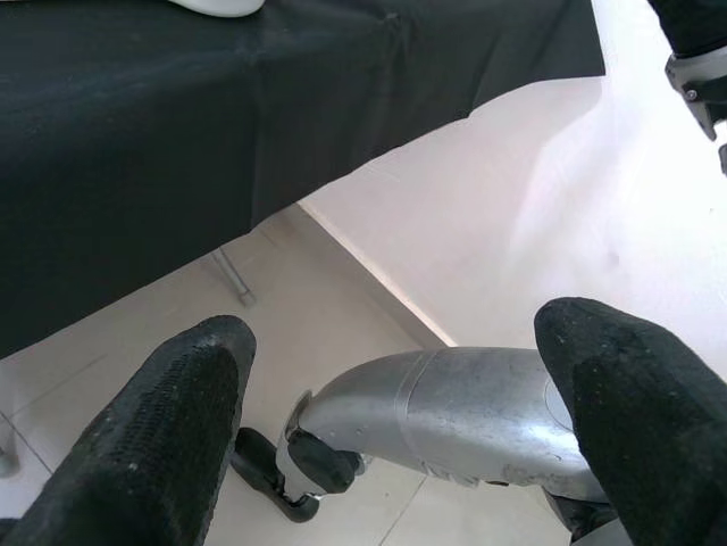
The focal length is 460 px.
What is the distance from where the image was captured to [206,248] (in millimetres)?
312

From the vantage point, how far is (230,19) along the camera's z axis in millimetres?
271

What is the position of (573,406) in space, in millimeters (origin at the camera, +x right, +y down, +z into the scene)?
(39, 25, 86)

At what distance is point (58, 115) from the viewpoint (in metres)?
0.199

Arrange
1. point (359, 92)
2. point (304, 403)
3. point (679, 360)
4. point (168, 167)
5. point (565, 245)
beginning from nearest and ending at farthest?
point (679, 360) < point (168, 167) < point (359, 92) < point (304, 403) < point (565, 245)

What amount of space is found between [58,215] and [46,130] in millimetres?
42

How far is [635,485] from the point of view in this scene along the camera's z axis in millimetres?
70

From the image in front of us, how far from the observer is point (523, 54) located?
21.13 inches

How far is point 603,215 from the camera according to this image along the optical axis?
0.721 m

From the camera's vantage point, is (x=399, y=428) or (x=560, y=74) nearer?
(x=399, y=428)

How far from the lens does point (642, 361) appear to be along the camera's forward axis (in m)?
0.070

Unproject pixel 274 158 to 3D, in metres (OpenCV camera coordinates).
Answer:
(-0.060, -0.076, 0.310)

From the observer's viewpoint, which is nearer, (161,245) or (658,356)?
(658,356)

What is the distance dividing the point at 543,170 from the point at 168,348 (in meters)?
0.757

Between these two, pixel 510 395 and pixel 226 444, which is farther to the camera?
pixel 510 395

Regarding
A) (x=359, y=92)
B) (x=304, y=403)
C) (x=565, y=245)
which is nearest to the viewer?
(x=359, y=92)

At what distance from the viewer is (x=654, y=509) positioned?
6.6 cm

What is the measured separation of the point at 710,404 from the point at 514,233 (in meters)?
0.823

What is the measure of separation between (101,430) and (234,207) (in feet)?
0.848

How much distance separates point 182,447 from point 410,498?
93.0cm

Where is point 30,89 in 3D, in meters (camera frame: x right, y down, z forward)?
(-0.143, -0.078, 0.196)

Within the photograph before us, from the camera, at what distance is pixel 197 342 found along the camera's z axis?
8.1cm

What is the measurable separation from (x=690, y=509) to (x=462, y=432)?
0.274m
